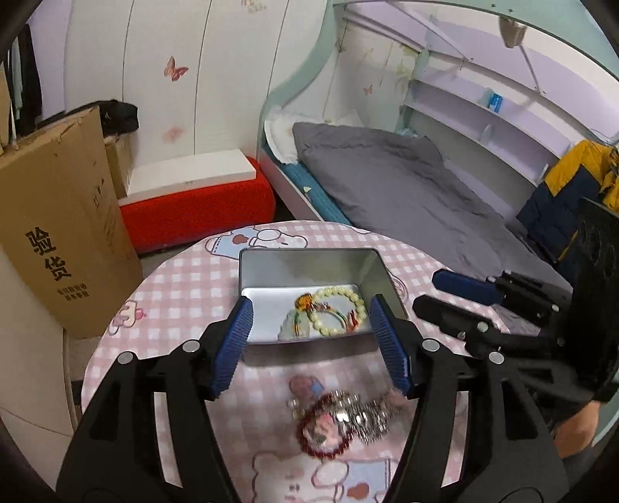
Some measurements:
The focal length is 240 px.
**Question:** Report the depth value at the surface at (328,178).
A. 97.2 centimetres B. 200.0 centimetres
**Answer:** A

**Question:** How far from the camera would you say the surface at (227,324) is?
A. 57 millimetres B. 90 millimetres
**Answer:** B

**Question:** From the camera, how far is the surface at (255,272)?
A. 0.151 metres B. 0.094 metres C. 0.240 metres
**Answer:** C

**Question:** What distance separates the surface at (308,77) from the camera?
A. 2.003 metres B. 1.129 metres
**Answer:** B

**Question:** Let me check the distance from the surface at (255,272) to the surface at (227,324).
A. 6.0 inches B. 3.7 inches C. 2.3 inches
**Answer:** A

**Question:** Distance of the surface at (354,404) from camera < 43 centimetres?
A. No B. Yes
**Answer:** B

